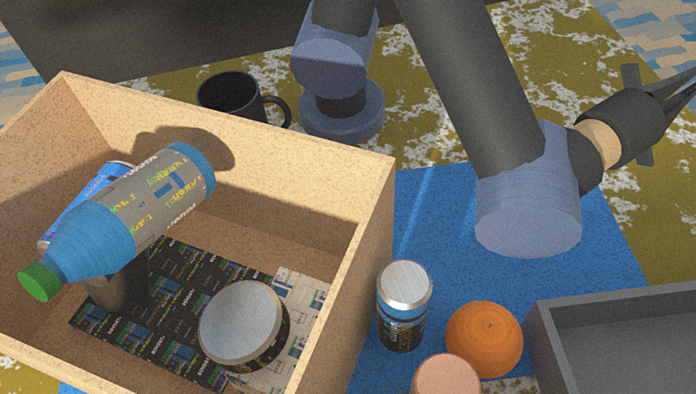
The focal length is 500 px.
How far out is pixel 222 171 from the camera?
0.572 m

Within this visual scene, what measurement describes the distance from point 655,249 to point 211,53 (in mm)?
840

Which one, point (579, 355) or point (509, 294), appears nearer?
point (579, 355)

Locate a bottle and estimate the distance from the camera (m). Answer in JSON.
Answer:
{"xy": [121, 220], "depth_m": 0.409}

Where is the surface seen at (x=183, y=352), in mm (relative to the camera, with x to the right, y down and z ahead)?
(-186, 175, 562)

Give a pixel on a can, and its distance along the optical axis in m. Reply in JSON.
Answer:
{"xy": [402, 304], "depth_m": 0.456}

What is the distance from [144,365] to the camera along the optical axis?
0.569 metres

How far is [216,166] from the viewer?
1.860 ft

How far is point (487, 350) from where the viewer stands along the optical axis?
0.492m

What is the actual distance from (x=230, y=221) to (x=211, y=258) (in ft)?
0.213

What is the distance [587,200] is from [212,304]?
497mm

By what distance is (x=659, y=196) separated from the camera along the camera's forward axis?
2.180 ft

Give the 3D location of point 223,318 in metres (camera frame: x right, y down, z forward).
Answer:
(-0.120, 0.116, 0.479)

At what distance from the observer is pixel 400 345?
1.761 ft

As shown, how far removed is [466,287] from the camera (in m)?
0.605

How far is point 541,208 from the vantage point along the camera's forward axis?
1.488 feet

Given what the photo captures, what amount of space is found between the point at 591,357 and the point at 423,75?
489mm

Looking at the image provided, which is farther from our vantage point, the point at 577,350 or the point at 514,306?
the point at 514,306

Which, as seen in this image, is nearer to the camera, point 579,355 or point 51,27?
point 579,355
